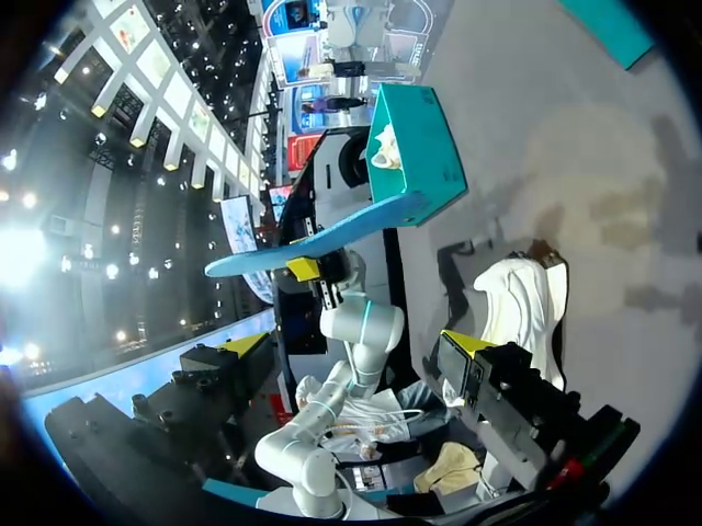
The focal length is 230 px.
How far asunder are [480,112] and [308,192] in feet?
8.643

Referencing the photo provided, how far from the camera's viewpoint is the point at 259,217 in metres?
6.721

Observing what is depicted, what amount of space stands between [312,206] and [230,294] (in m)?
5.464

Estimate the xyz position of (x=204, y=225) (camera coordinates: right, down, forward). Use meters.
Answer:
(-4.532, -0.821, 5.885)

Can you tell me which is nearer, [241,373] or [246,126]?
[241,373]

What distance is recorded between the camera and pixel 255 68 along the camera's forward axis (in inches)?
236.33

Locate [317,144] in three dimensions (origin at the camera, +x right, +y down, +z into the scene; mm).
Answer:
(-521, -1468, 2883)

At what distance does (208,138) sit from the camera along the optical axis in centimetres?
553.7

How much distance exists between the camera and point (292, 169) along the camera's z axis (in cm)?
648.4

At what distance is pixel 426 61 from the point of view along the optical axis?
450 mm

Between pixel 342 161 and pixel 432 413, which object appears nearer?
pixel 432 413

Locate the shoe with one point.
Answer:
(521,301)

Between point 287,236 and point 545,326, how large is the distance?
2.764 m

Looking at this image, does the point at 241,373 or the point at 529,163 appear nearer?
the point at 241,373

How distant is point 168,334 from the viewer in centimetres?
405.2

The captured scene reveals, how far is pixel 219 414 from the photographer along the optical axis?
57 millimetres

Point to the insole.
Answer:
(319, 235)

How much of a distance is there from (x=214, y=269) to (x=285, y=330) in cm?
279.5

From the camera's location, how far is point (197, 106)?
15.718 feet
